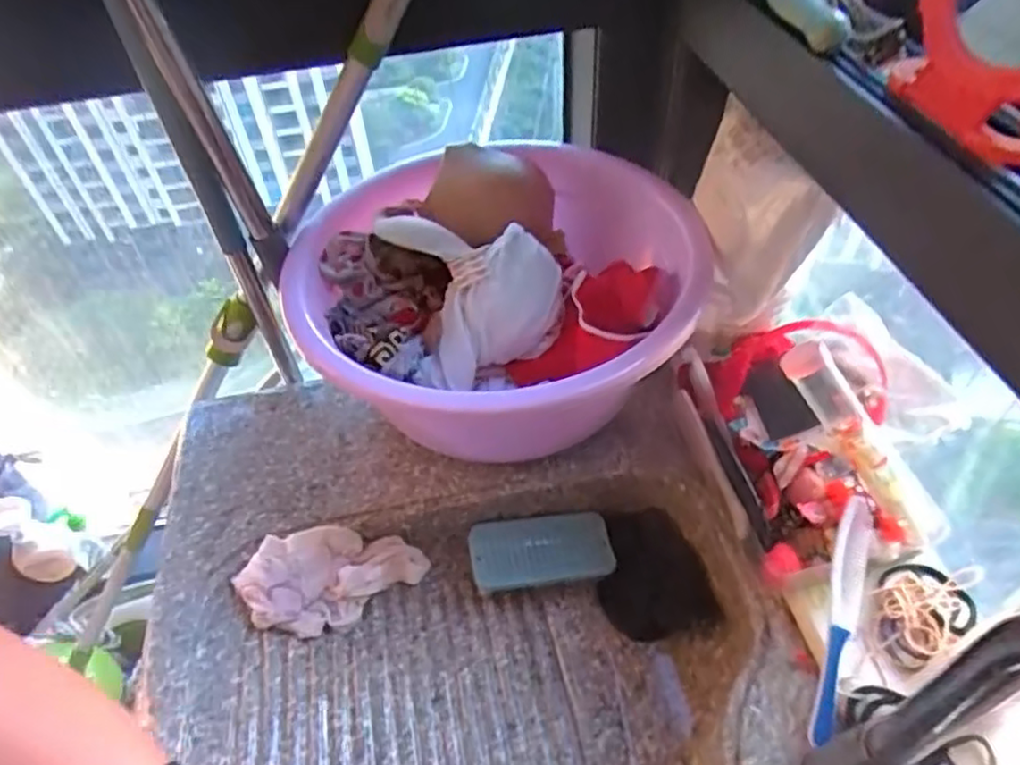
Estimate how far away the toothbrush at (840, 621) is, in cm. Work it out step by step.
Edge pixels: (860, 495), (820, 745)
Real size across the line of sight ≈ 18.9 cm
Apparent size = √((860 - 820)² + (745 - 495)²) = 253 px
Focal length ≈ 680 px
Distance = focal length × real size / apparent size = 680 × 18.9 / 253 = 50.8 cm
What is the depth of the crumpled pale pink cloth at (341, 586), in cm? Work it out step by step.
Edge pixels: (238, 596), (430, 561)
Real size across the line of sight ≈ 17.8 cm
Apparent size = √((430 - 238)² + (596 - 561)²) = 195 px
Distance = focal length × real size / apparent size = 680 × 17.8 / 195 = 62.1 cm
